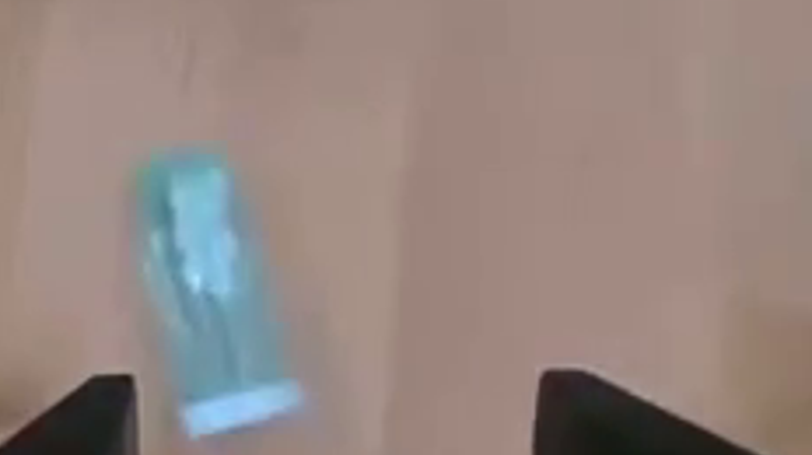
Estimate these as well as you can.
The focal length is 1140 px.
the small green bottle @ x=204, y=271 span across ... 3cm
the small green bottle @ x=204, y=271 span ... 7cm
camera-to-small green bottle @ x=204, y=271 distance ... 28cm
